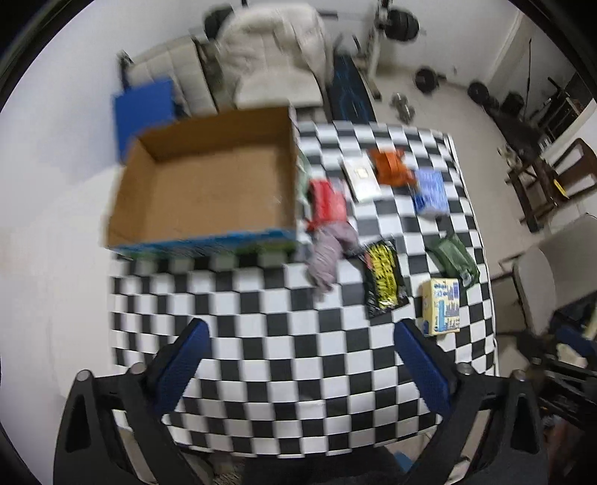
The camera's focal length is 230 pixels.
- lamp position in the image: not found
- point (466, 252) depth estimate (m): 0.346
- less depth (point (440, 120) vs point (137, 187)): point (137, 187)
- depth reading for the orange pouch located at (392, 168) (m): 0.392
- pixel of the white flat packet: (362, 179)
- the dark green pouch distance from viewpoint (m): 0.356
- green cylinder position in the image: green cylinder not found
